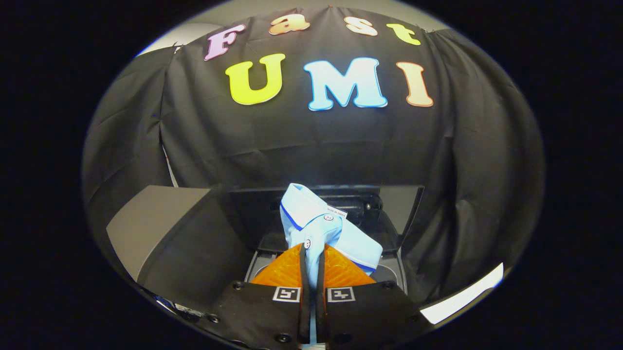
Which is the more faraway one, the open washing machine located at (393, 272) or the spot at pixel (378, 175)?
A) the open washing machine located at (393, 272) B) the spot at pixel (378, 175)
B
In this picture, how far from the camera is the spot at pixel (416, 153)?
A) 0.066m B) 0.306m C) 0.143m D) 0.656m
D
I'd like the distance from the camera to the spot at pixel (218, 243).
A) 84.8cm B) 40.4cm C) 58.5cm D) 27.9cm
D
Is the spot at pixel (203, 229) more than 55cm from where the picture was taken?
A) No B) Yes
A
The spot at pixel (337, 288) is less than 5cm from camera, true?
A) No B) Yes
A
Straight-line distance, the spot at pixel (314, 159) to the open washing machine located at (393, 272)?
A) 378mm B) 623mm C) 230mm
B
